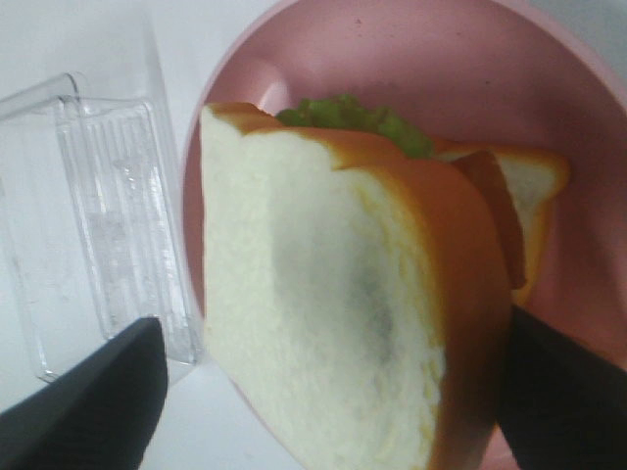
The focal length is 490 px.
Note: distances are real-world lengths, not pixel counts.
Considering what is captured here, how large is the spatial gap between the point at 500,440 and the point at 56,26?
1.189 feet

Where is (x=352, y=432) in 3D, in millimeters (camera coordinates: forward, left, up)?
(105, -8, -46)

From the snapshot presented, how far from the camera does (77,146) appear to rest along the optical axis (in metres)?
0.356

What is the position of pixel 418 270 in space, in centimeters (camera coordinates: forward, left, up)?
(8.6, -1.9, -0.9)

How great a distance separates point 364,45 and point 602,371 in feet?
0.464

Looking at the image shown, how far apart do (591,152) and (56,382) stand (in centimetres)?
15.0

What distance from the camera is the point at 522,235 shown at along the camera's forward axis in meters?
0.141

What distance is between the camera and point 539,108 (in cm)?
15.5

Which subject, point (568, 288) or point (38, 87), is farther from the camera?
point (38, 87)

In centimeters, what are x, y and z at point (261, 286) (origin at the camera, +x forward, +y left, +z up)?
(12.6, 1.3, -1.8)

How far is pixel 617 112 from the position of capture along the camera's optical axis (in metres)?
0.130

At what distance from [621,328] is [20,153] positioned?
0.402 meters

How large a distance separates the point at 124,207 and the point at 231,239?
0.224 m

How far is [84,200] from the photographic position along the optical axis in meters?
0.366

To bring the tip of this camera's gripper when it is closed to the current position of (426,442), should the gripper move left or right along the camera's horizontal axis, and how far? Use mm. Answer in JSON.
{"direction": "right", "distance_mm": 20}

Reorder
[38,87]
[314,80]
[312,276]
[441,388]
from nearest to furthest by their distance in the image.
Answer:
[441,388] < [312,276] < [314,80] < [38,87]

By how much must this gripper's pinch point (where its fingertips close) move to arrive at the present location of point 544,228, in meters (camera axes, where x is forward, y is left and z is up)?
(0.034, -0.072, 0.028)

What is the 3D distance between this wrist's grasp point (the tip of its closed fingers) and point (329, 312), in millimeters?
18

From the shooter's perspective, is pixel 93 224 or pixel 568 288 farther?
pixel 93 224

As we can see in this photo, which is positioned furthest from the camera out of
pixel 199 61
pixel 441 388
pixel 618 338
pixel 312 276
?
pixel 199 61

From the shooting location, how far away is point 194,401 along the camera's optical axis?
1.092ft

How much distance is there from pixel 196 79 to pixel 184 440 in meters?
0.251

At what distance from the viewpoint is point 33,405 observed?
0.263 feet

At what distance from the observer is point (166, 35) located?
0.896 ft

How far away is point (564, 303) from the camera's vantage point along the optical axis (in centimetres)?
16.6

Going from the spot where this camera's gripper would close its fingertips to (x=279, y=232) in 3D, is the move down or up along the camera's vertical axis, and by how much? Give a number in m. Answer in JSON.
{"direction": "up", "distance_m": 0.028}
